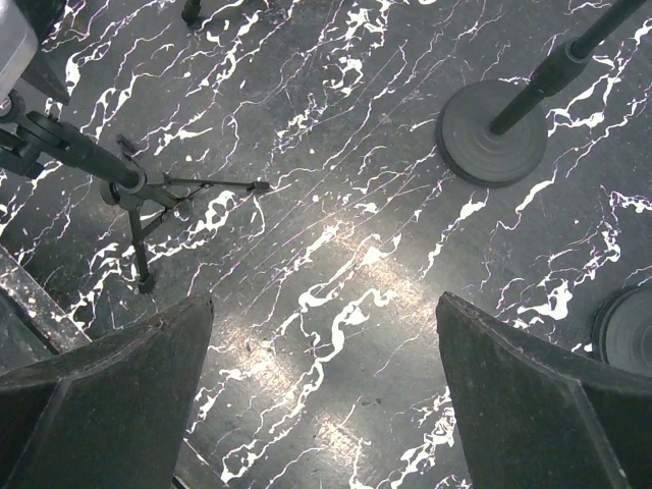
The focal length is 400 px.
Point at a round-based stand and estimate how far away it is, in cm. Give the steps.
Pixel: (485, 158)
Opposite edges: (451, 97), (531, 172)
Span in the image = √((531 - 451)² + (172 - 97)²) = 110 px
True span ≈ 10.8 cm
Distance from the camera = focal length · true span / span in the image = 400 · 10.8 / 110 = 39.3 cm
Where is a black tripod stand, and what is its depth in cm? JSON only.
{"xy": [127, 185], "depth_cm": 30.9}
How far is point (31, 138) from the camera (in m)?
0.210
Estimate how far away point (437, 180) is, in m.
0.404
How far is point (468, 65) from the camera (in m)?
0.416
